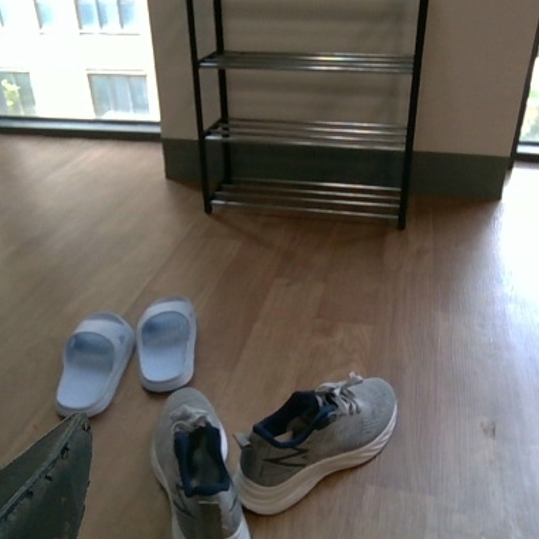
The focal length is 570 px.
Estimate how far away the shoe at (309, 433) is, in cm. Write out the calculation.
True size ~ 10.5 cm
Opposite edges: (289, 399), (332, 471)
Apparent size = sqrt((332 - 289)**2 + (471 - 399)**2) = 84 px
Depth = focal length * true size / apparent size = 570 * 10.5 / 84 = 71.2 cm
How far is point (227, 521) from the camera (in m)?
0.60
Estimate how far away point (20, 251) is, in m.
1.21
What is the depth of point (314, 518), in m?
0.67
